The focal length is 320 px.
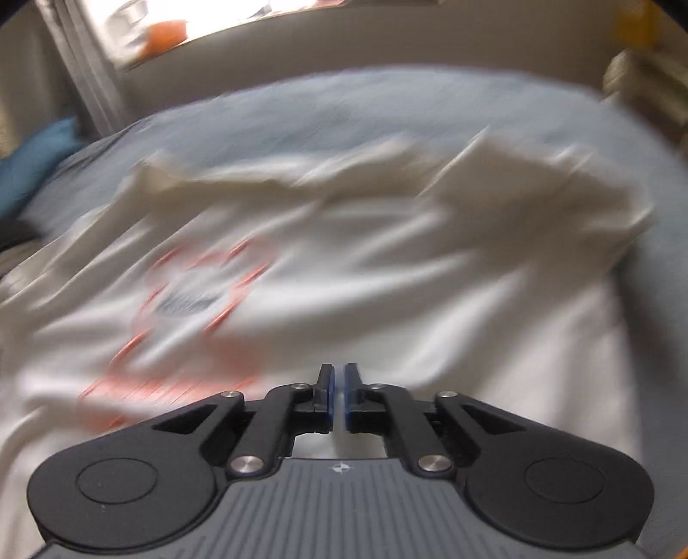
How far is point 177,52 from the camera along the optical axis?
0.913 metres

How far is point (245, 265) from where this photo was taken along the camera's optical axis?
0.205 meters

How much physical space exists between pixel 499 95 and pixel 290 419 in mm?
423

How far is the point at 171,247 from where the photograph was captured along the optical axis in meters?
0.233

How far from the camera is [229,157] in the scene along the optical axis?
0.318 metres

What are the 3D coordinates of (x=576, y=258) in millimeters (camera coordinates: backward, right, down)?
(-158, 144, -24)

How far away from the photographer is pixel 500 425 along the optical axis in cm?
7.0

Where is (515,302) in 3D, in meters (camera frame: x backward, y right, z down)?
(-0.154, 0.092, 0.002)

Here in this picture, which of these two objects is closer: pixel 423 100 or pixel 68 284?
pixel 68 284

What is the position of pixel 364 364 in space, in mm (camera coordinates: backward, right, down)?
(-156, 12, 33)

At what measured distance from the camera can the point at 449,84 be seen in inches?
13.67

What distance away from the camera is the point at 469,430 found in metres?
0.067

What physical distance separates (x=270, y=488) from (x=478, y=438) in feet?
0.150

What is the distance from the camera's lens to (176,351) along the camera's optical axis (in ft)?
0.593

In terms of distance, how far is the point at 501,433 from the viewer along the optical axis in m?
0.069

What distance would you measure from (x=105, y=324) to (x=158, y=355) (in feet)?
0.253

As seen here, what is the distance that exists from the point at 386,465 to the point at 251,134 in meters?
0.384

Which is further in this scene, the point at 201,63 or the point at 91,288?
the point at 201,63

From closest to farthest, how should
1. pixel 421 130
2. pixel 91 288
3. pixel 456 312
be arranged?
pixel 456 312, pixel 91 288, pixel 421 130

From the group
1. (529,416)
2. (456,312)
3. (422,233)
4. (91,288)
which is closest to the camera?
(529,416)

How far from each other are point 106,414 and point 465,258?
248 mm

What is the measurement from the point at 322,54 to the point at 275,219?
1.078 m

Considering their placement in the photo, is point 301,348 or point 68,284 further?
point 68,284
